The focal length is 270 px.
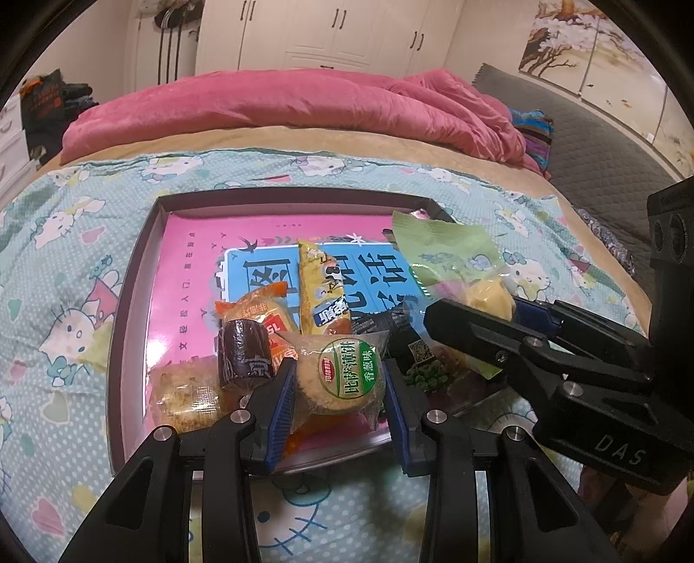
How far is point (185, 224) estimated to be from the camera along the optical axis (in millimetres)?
210

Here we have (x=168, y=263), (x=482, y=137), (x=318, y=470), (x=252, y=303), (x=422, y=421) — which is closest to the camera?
(x=422, y=421)

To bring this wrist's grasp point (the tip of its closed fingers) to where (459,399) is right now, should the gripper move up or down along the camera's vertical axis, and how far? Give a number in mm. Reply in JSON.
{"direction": "down", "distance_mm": 28}

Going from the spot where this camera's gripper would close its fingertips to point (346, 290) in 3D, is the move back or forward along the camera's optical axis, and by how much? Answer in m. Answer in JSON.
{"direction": "forward", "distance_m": 0.078}

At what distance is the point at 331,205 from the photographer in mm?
269

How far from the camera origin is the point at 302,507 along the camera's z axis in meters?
0.109

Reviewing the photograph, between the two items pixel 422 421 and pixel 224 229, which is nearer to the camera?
pixel 422 421

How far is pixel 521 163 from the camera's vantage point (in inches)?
38.42

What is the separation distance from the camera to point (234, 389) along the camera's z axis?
0.103m

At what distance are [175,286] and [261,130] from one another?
38.9cm

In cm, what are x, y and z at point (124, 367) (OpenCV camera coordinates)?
(-12.4, 4.0, 11.2)

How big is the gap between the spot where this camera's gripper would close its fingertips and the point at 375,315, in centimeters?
5.2

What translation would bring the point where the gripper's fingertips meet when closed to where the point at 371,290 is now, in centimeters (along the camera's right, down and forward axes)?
(2.4, -4.0, 8.5)

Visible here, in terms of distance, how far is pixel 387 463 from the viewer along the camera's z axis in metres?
0.136

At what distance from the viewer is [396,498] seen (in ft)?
0.398

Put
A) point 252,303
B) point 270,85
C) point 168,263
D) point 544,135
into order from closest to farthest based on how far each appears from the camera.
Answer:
1. point 252,303
2. point 168,263
3. point 270,85
4. point 544,135

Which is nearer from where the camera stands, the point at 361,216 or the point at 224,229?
the point at 224,229

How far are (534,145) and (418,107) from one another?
40.96 inches

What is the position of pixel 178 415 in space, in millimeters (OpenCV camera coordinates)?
(-72, 52, 94)

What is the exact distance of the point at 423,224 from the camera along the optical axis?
0.137 metres

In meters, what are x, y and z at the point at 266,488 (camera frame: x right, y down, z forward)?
(-0.040, 0.102, 0.112)

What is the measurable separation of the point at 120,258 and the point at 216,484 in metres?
0.214

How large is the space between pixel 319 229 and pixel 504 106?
5.574 feet

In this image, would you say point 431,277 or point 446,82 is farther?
point 446,82

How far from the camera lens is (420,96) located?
2.423 feet

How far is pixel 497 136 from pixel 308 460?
113.1 centimetres

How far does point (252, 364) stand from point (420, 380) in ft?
0.319
